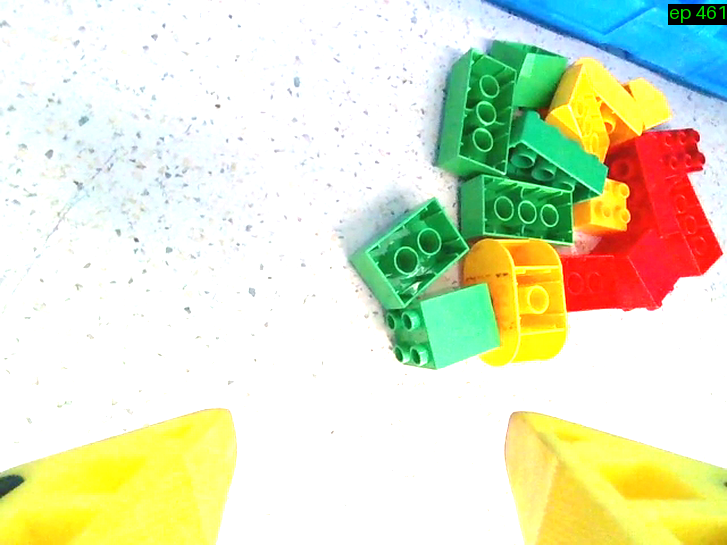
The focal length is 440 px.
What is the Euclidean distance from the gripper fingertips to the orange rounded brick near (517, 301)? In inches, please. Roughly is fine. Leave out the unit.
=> 5
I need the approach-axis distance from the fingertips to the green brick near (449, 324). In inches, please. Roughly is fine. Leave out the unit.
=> 4
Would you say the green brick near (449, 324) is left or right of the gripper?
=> right
